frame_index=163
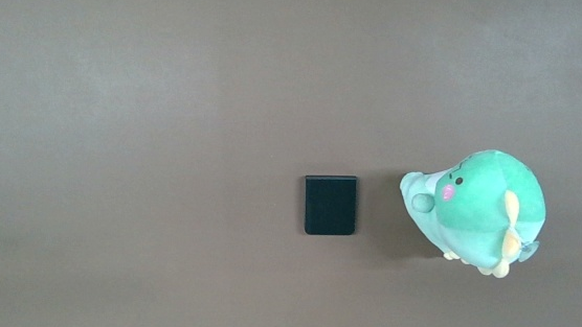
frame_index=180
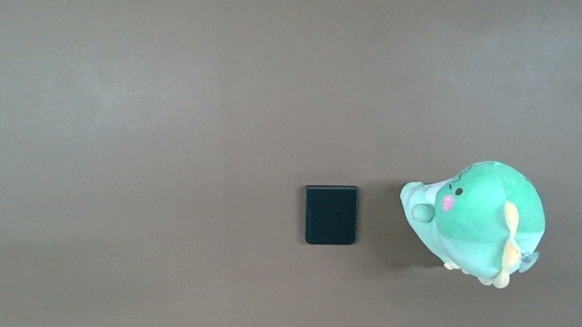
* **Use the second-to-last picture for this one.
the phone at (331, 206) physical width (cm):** 7.4
